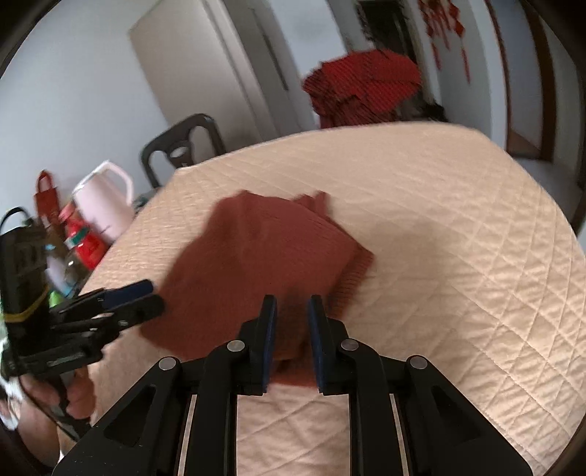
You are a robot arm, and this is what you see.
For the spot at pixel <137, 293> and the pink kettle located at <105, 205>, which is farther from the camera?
the pink kettle located at <105, 205>
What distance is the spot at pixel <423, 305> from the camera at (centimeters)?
13.9 cm
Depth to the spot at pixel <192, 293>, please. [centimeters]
18.4 cm
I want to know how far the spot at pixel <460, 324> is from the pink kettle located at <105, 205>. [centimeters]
70.5 cm
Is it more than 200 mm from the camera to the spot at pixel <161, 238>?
yes
